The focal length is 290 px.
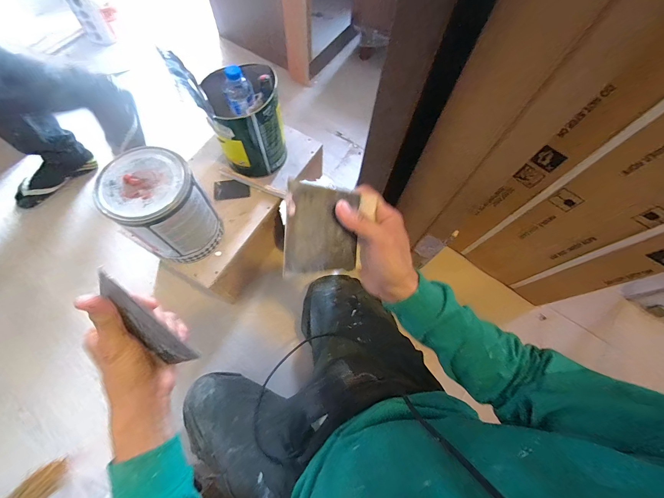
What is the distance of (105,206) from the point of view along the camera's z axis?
0.49 metres

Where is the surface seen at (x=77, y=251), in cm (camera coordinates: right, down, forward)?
(-78.5, 0.8, 89.0)

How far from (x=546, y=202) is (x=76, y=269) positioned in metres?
1.28

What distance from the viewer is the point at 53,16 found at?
1.11 meters

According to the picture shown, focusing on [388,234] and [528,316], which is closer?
[388,234]

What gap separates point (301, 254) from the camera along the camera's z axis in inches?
11.67

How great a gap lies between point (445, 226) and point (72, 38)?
160.9cm

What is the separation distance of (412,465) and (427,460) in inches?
0.73

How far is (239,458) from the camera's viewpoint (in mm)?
516

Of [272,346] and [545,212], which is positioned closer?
[545,212]

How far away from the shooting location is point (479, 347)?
1.106 ft

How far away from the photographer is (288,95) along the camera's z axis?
1177mm

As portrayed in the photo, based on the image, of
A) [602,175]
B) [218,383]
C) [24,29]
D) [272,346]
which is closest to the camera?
[602,175]

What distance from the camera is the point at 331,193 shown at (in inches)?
11.66

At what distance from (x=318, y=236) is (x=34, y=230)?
1085mm

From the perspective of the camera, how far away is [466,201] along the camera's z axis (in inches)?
31.24

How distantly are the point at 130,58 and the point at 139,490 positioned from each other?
1535mm

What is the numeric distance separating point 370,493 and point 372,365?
23.5cm

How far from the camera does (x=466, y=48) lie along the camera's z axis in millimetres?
302

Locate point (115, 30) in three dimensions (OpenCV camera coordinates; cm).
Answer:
(-84.8, -86.0, 113.4)

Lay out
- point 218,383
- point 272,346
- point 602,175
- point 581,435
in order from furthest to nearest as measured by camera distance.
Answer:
1. point 272,346
2. point 218,383
3. point 602,175
4. point 581,435

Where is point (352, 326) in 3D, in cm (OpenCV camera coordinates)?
(4.4, 16.4, 61.3)
